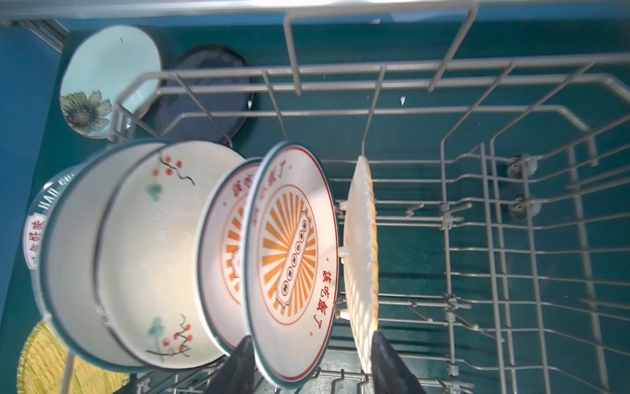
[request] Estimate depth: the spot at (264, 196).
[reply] 156 mm
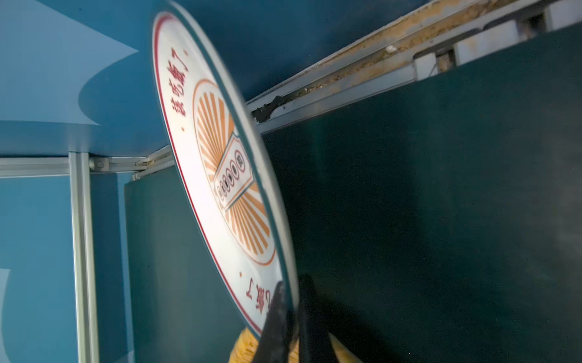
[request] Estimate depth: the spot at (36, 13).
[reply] 116 mm
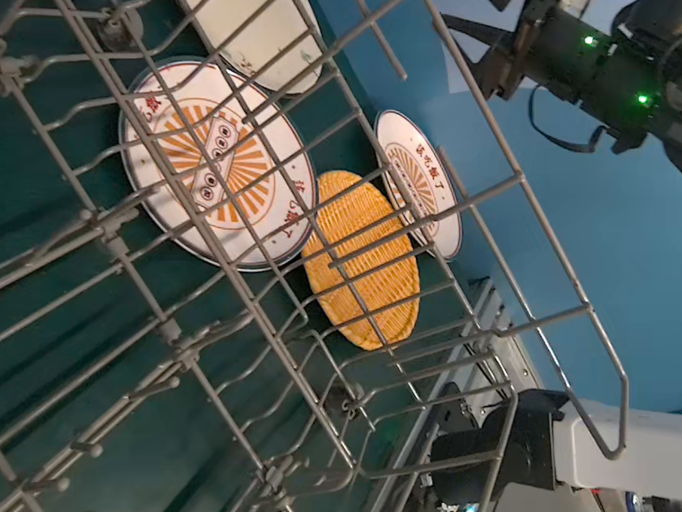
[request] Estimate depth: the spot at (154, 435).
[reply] 358 mm
